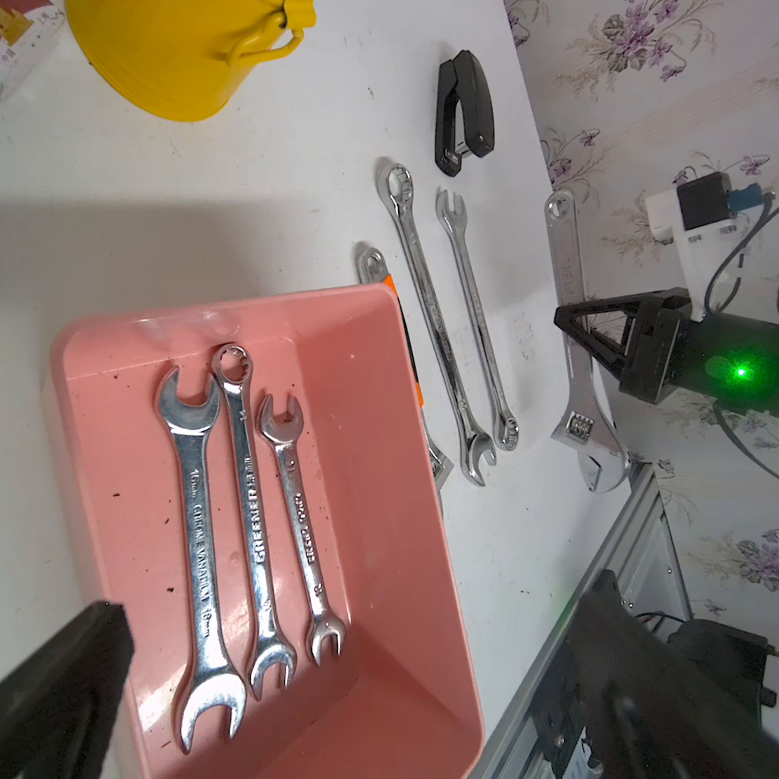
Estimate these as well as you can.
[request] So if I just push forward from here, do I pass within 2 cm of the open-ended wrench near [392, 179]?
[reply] No.
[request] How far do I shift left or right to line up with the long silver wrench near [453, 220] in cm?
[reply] 9.0 cm right, approximately.
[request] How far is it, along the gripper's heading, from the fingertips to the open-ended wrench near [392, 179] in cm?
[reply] Still 34.2 cm.
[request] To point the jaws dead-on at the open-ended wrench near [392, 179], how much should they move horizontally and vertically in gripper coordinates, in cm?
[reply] It's 3.0 cm right and 3.3 cm up in the gripper's frame.
